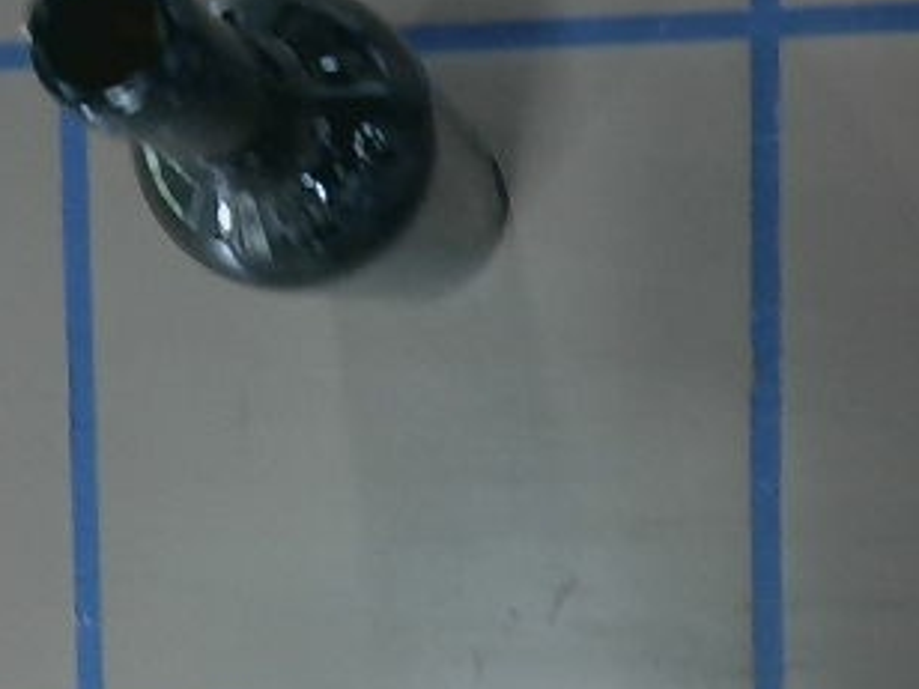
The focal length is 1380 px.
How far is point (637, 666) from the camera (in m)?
0.47
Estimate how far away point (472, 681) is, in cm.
48.1
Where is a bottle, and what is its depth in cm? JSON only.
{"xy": [302, 159], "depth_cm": 29.1}
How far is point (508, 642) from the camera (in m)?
0.48
